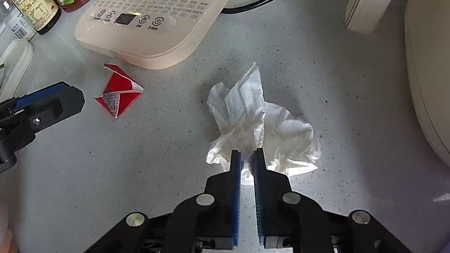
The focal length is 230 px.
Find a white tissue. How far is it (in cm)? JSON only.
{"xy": [249, 122], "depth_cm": 13.9}
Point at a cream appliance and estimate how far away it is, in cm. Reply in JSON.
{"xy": [156, 12], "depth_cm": 18.6}
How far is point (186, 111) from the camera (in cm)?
16.8
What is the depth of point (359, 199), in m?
0.12
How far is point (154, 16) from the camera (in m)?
0.18
